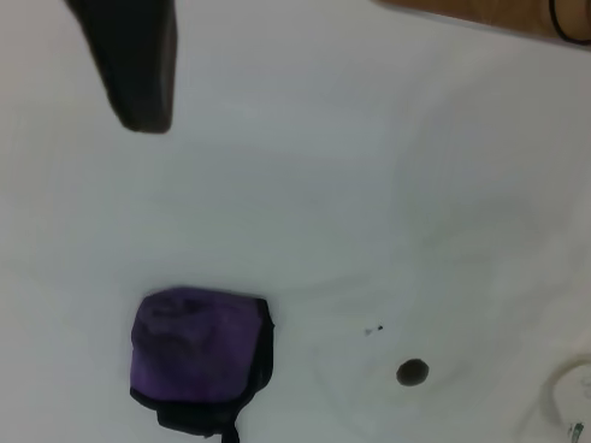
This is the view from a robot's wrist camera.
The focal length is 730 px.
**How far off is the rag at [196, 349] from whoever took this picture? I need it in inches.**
approx. 22.3 in

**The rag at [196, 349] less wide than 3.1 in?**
no

